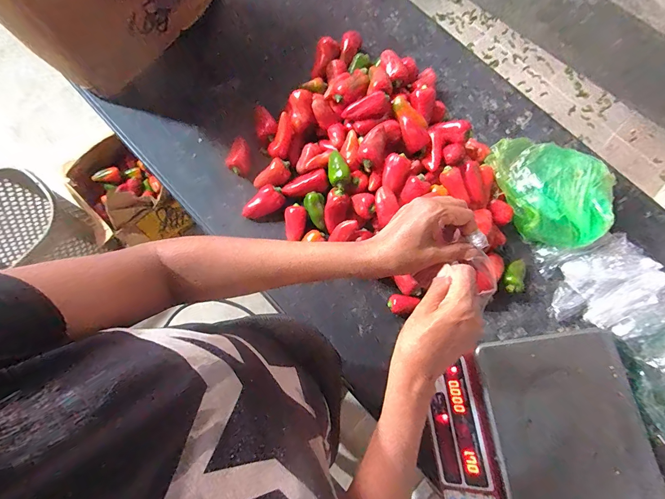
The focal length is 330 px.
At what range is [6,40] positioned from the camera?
1.548 meters

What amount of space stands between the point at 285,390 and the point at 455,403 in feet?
1.183

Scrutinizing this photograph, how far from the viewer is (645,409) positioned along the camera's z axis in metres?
0.566

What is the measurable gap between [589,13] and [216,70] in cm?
162.7

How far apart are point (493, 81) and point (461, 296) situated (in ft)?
2.256

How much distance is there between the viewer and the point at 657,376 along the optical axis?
0.580 metres

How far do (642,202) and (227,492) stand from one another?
0.930 metres

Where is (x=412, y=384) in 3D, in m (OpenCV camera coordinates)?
(0.077, 0.129, 0.321)

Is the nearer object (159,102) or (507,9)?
(159,102)

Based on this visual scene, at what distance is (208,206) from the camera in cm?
71.2

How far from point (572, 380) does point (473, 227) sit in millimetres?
349

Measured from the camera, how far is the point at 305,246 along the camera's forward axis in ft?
1.192

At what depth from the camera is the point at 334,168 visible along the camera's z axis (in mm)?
634

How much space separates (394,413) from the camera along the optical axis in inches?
12.78

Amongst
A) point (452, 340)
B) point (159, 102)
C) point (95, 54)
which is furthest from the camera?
point (159, 102)

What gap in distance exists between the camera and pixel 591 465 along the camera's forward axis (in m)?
0.495

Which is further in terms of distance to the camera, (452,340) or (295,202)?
(295,202)

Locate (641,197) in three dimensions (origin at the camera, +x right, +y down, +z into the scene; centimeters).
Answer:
(66.7, -11.2, 72.2)

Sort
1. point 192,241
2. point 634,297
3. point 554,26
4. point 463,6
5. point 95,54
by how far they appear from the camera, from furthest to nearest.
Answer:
1. point 463,6
2. point 554,26
3. point 95,54
4. point 634,297
5. point 192,241

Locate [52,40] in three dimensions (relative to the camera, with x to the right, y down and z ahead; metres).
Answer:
(-0.534, -0.398, 0.639)

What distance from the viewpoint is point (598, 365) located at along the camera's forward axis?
0.527 metres

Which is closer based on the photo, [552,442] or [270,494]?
[270,494]

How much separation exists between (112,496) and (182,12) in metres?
0.895
